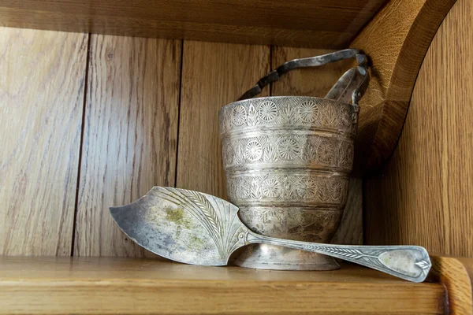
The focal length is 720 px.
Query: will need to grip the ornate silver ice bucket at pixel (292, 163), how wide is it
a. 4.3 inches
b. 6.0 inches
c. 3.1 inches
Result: a. 4.3 inches
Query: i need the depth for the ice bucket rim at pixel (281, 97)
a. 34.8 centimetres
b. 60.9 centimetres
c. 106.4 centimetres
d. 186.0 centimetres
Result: b. 60.9 centimetres
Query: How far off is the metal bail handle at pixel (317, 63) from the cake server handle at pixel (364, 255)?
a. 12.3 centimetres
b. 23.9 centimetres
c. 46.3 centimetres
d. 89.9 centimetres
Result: b. 23.9 centimetres
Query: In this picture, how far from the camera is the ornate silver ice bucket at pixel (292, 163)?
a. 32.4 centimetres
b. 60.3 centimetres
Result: b. 60.3 centimetres
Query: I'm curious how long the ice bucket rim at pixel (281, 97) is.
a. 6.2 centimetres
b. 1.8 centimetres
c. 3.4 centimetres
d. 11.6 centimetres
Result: d. 11.6 centimetres
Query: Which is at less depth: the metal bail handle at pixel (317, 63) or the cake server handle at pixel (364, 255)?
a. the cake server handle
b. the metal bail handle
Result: a. the cake server handle
